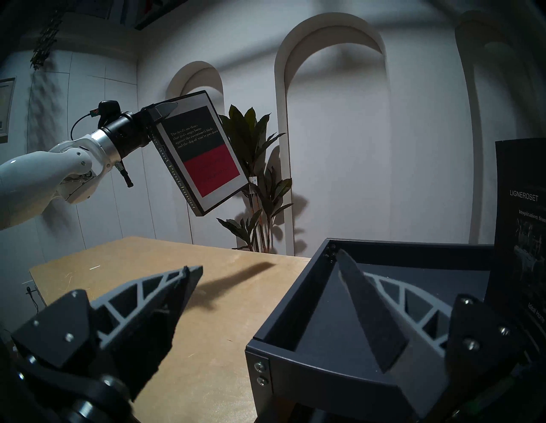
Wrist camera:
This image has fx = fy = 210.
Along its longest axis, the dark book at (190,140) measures 0.265 m.
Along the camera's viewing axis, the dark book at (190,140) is 0.471 m out.
